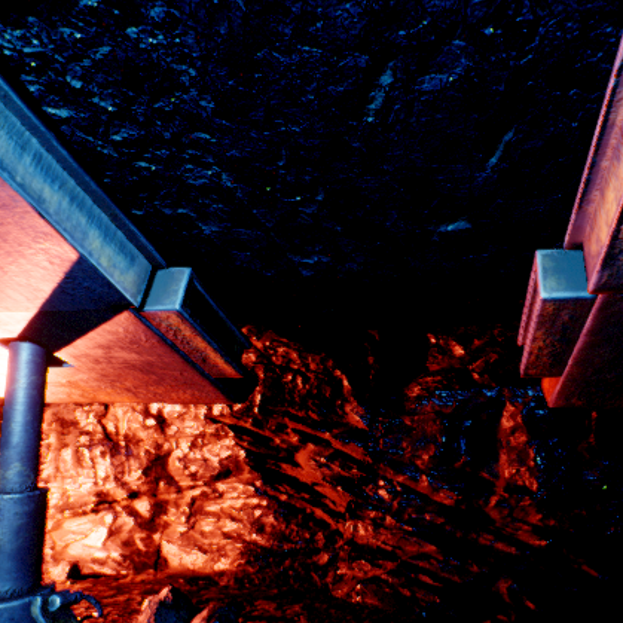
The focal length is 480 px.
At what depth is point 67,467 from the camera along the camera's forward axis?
190 inches

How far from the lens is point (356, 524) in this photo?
3877 mm

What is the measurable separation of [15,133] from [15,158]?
0.24ft

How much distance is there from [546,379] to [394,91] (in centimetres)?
178

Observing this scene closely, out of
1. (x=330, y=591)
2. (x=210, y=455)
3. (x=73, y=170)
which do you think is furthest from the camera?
(x=210, y=455)

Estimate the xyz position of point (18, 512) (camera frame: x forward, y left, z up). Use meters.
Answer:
(2.28, 1.32, -0.94)

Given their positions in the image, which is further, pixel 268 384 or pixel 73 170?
pixel 268 384

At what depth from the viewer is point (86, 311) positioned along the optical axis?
2.09 metres

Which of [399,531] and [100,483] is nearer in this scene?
[399,531]

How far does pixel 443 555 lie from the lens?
3.39 metres

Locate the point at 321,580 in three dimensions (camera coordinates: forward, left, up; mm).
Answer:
(3853, -101, -2312)

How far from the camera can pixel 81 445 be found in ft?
15.7

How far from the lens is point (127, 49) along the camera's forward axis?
4.80 ft

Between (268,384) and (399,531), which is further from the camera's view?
(268,384)

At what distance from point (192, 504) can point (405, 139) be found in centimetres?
413

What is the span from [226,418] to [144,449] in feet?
3.04

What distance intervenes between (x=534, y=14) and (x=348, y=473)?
3.64 m

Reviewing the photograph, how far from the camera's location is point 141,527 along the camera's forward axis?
4.53 metres

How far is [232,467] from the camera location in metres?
4.48

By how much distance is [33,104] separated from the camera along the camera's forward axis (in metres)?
1.64

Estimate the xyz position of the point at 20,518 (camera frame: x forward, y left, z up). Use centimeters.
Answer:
(228, 131, -97)

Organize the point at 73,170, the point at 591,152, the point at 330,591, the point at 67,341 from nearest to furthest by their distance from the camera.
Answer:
the point at 591,152 → the point at 73,170 → the point at 67,341 → the point at 330,591

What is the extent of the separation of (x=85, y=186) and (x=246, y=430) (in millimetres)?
3149
